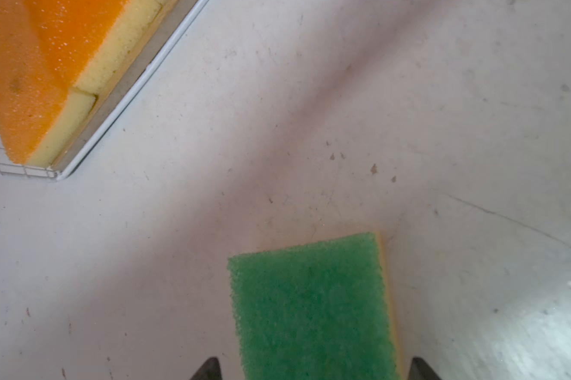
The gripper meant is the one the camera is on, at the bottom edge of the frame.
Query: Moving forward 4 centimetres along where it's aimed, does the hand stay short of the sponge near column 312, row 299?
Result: no
